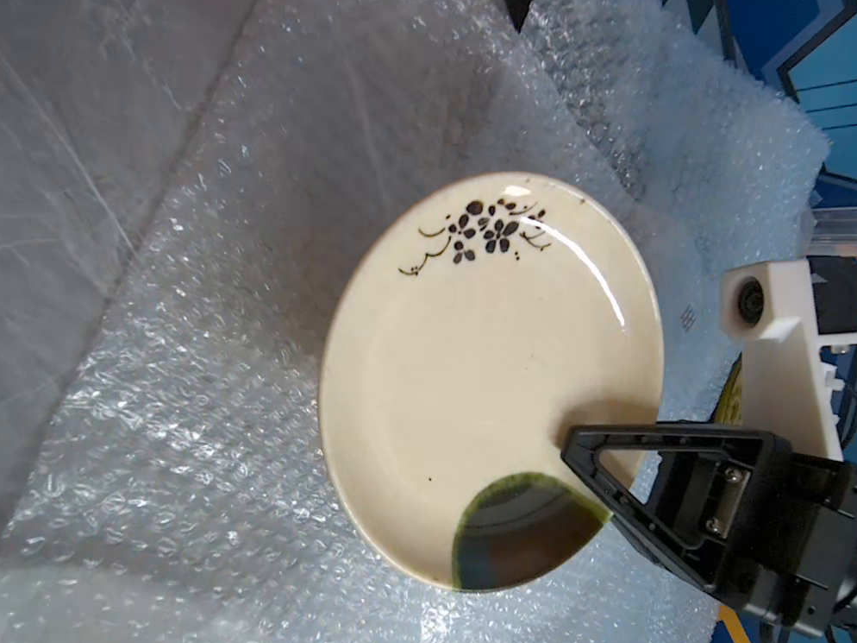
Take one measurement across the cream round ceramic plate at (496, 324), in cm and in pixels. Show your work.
Physical span ≈ 14.5 cm
Edge pixels: (396, 564), (580, 192)
Span in the image = √((580 - 396)² + (564 - 192)²) = 415 px
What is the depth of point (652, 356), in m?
0.249
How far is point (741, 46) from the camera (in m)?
0.524
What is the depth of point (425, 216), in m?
0.193
